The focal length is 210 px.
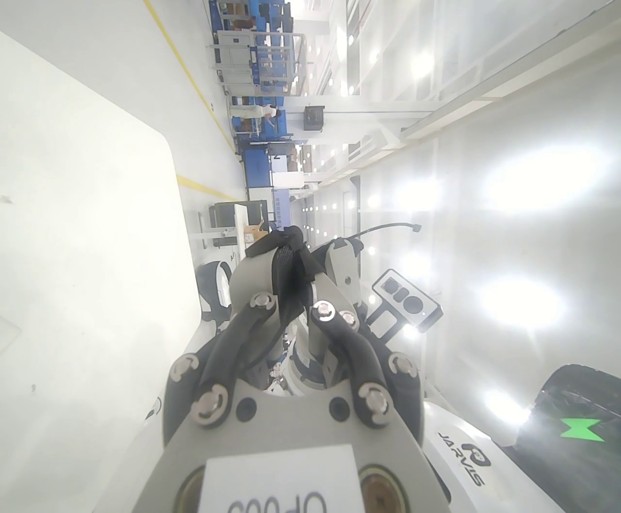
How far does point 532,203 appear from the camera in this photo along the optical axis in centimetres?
327.5

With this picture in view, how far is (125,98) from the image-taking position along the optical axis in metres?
1.567

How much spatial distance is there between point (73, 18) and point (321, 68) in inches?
239.77

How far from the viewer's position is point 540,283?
3256 mm

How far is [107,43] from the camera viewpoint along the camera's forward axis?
1.433 metres

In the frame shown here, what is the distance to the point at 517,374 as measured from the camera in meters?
3.540

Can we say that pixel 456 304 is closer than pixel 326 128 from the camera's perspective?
Yes

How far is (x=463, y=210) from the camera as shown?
414.2cm

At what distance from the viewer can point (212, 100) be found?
3.863 metres

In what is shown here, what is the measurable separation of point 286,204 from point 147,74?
4.774 meters

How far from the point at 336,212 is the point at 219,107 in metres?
4.424

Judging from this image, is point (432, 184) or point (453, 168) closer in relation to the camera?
point (453, 168)

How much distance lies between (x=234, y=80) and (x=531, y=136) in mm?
5260

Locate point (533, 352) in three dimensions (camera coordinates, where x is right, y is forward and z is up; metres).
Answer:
(3.644, 3.356, -1.509)

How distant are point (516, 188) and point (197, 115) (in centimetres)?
498.8

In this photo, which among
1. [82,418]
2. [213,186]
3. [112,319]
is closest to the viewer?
[82,418]

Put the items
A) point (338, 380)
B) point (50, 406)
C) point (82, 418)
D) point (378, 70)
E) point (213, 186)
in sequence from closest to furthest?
point (338, 380) < point (50, 406) < point (82, 418) < point (213, 186) < point (378, 70)

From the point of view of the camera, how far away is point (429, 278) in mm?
4864

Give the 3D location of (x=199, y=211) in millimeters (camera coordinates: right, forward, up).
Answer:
(-1262, 2739, 556)

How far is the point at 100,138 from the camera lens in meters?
0.377

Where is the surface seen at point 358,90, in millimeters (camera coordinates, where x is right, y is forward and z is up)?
(1617, 5823, 4432)

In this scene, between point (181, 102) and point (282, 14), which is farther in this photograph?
point (282, 14)

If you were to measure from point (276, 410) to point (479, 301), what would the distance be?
17.155 feet
